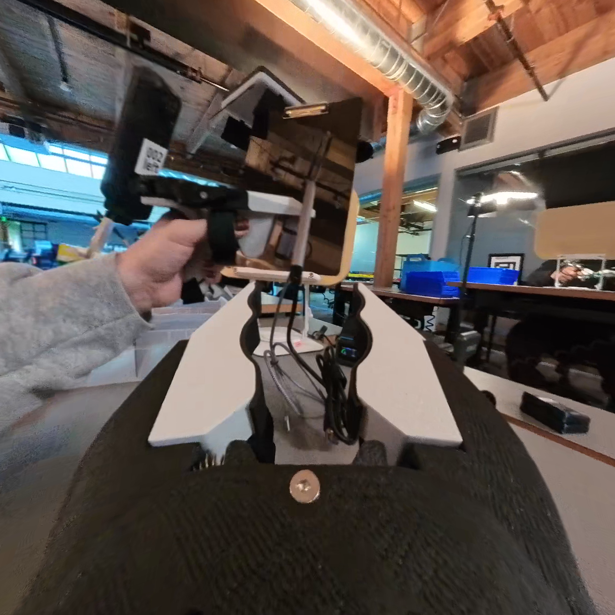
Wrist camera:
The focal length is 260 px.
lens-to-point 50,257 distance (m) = 4.3
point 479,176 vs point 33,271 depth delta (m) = 3.4
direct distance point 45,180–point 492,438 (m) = 7.2
